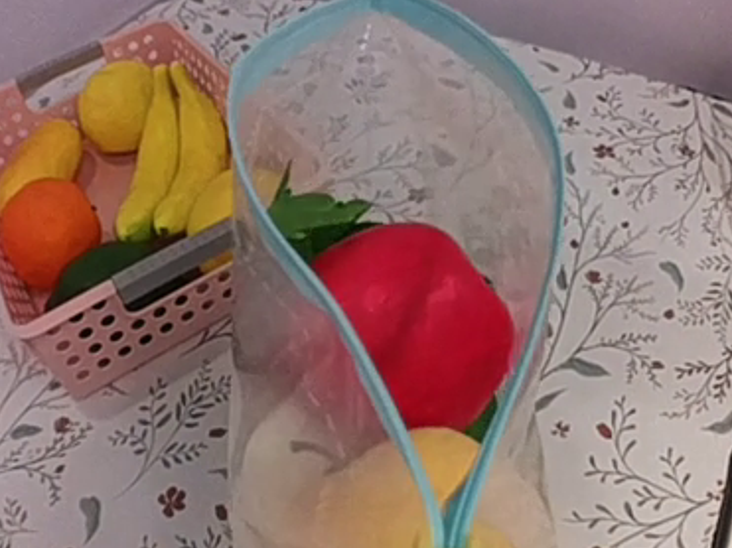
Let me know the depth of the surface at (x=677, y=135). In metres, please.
Its depth is about 0.537 metres.
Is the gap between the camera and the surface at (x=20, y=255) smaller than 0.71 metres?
yes
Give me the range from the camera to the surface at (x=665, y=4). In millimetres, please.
Around 608 millimetres.
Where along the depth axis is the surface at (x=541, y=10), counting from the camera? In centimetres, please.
It's 68.3 centimetres away.
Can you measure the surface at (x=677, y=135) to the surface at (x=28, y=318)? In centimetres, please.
Best guess: 52.5 centimetres.
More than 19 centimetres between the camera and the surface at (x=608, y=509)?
yes
